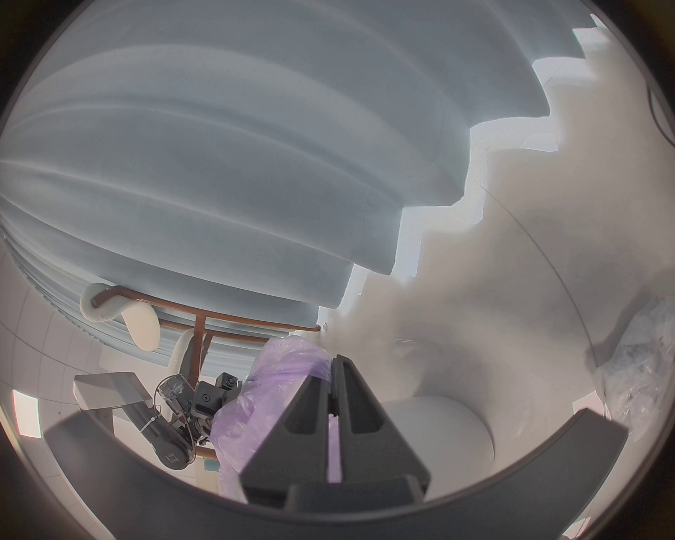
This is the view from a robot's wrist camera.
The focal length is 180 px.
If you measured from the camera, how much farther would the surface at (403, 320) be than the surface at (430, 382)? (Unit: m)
0.083m
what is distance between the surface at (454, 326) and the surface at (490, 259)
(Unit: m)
0.108m
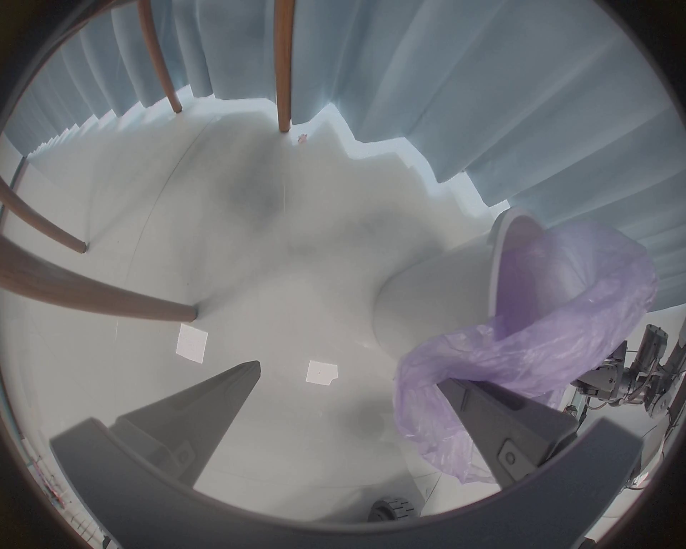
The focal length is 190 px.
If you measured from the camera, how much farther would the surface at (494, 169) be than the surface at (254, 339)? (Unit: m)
0.056m
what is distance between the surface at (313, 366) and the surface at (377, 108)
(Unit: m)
0.471m
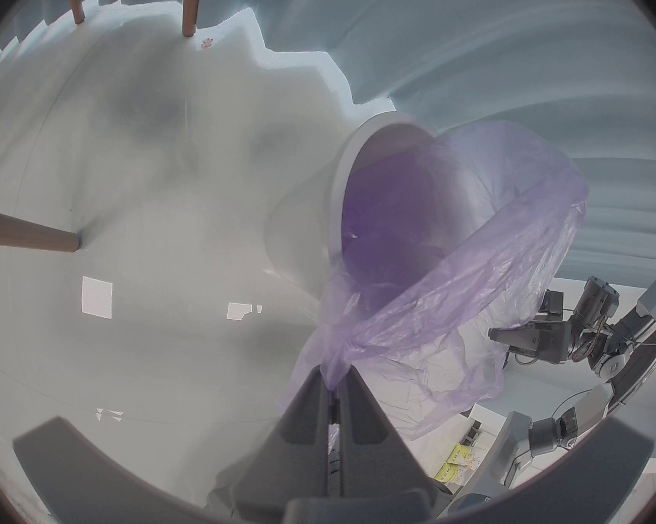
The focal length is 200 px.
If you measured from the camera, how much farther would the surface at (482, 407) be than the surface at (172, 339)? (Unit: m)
0.644m
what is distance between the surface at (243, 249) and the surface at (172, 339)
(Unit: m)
0.190m
